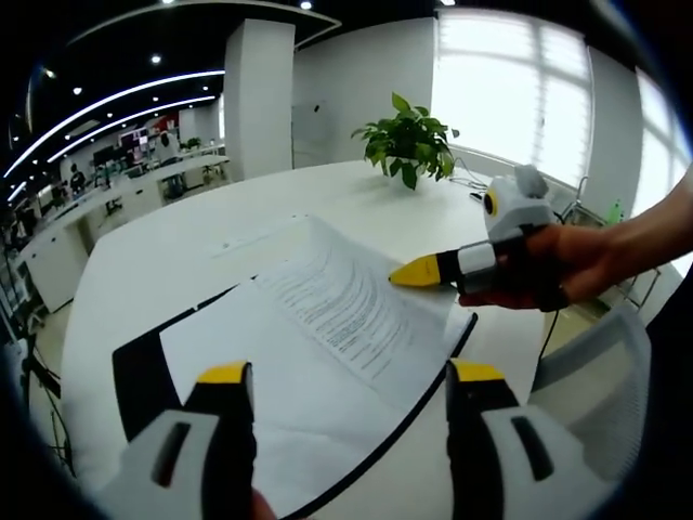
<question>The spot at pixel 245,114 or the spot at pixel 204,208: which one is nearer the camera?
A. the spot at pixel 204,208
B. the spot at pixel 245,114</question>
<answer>A</answer>
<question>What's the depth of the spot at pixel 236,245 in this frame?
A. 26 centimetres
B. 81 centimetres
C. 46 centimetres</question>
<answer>C</answer>
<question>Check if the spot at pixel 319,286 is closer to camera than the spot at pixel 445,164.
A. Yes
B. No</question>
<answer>A</answer>
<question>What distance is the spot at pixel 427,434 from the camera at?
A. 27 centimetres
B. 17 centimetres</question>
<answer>B</answer>
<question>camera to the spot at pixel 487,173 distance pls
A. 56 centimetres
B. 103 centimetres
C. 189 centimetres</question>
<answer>C</answer>
